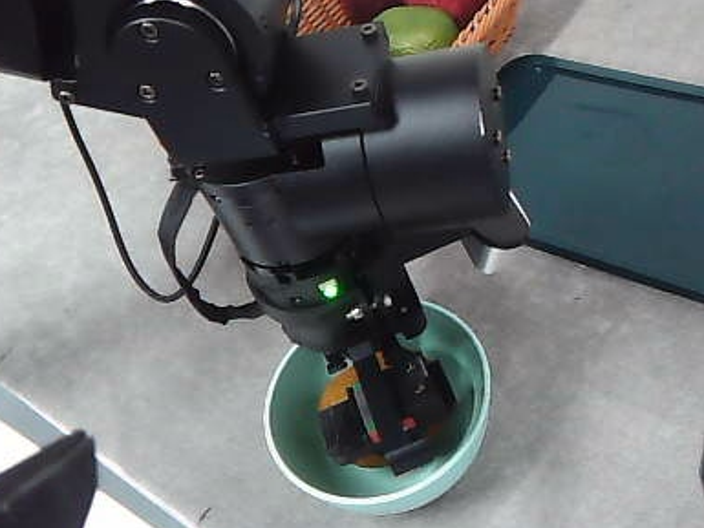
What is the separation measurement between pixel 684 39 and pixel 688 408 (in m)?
0.302

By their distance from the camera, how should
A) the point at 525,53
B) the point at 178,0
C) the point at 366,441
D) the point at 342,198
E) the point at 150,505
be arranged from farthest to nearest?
the point at 525,53 > the point at 150,505 > the point at 366,441 > the point at 342,198 > the point at 178,0

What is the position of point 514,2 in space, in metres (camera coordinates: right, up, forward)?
(0.126, 0.203, 0.633)

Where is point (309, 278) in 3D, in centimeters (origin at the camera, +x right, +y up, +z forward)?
(-1.7, -0.6, 33.4)

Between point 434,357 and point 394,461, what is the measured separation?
7.8cm

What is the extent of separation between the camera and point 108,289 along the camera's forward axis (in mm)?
613

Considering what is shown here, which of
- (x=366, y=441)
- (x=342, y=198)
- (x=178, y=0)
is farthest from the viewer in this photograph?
(x=366, y=441)

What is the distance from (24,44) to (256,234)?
0.332 feet

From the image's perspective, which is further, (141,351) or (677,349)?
(141,351)

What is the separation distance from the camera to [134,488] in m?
0.506

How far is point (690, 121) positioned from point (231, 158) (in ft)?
1.222

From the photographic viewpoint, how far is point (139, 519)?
49.0 centimetres

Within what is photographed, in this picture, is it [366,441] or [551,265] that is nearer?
[366,441]

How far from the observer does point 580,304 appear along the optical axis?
483 mm

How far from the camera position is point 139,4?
9.66 inches

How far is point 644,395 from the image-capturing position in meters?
0.436

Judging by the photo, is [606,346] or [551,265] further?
[551,265]

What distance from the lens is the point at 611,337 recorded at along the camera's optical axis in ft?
1.520

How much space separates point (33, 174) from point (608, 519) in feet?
1.828

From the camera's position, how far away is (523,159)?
0.564m

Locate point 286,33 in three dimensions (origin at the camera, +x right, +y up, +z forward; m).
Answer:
(-0.023, 0.079, 0.285)

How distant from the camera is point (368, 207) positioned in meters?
0.295

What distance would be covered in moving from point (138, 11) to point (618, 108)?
1.340 feet
